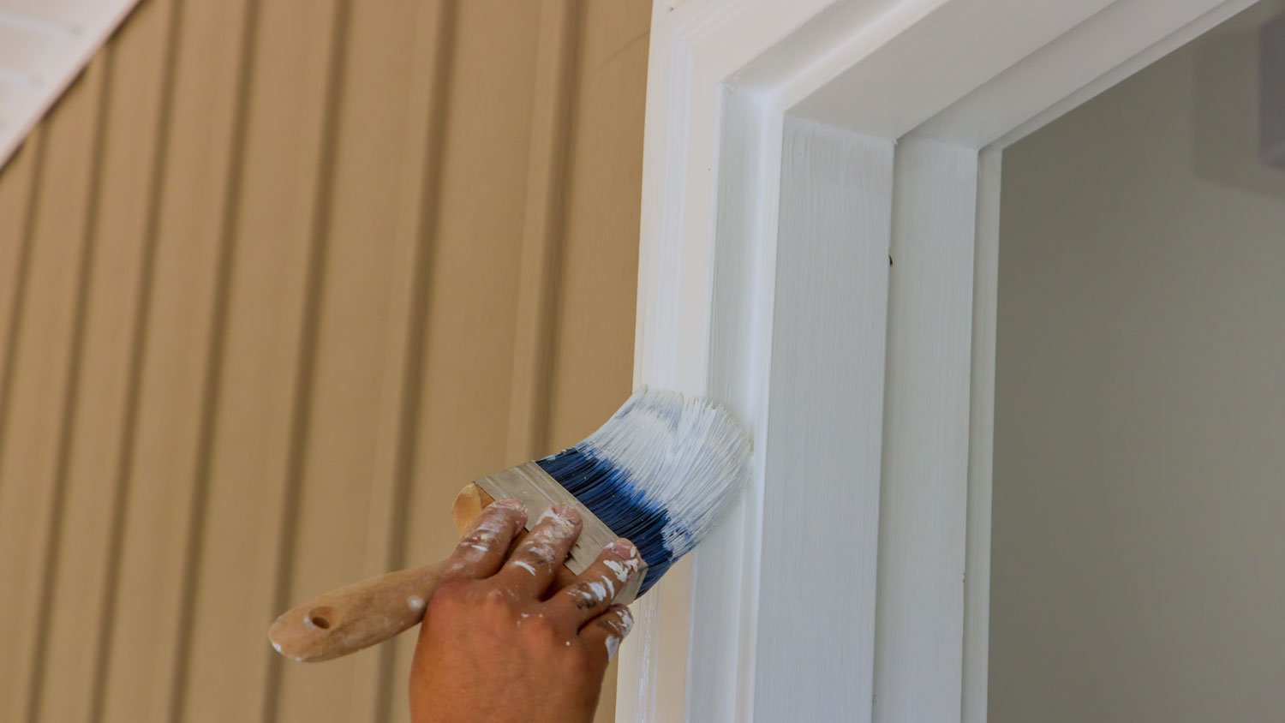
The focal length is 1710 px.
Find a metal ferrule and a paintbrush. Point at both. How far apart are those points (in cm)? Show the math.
Metal ferrule: at (550, 497), depth ≈ 81.4 cm
Paintbrush: at (591, 476), depth ≈ 83.0 cm
Gap in the image plane ≈ 2.1 cm
Depth gap = 83.0 − 81.4 = 1.6 cm
Straight-line distance = √(gap in the image plane² + depth gap²) = √(2.1² + 1.6²) = 2.6 cm
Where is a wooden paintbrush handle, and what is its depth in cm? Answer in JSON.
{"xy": [367, 602], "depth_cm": 71.5}
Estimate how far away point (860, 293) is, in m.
0.856
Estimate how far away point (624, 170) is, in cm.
95.8
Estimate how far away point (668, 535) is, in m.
0.814
